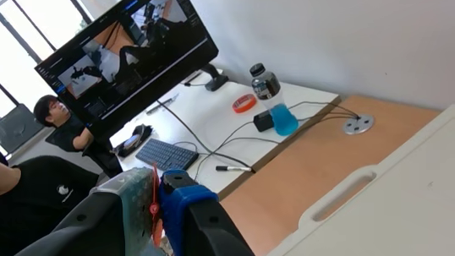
[request] Measure the width of the monitor at (127, 60) from the image. Round it.
[reply] About 0.35 meters, judging by the image.
[request] What length does the monitor at (127, 60) have? Round it.
[reply] That's around 0.60 meters.
